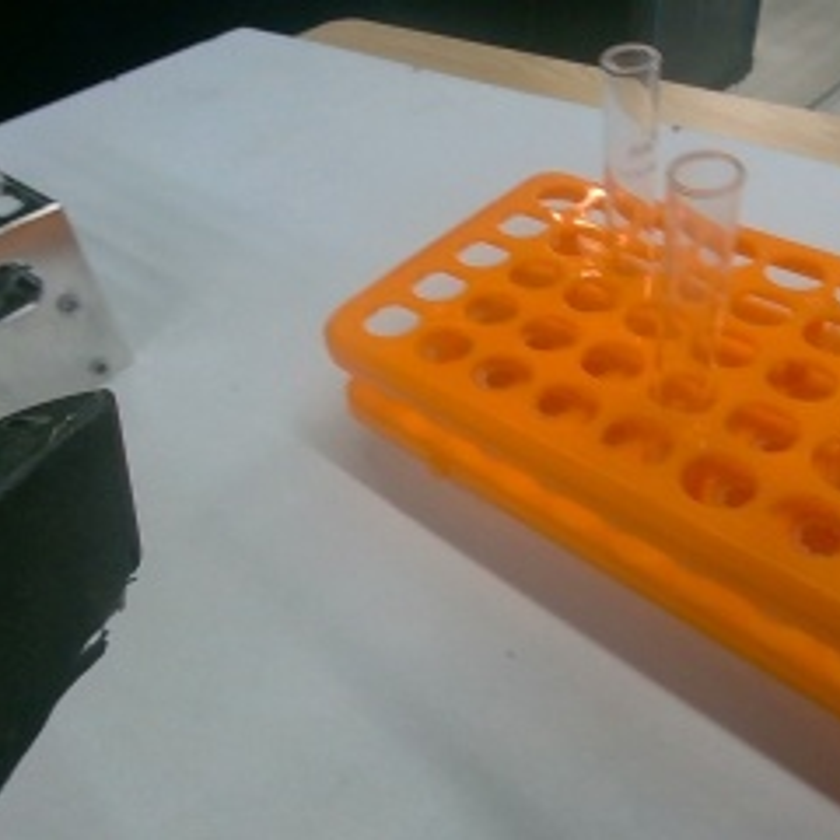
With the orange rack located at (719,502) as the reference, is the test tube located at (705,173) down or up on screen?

Up

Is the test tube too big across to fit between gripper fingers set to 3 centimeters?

No

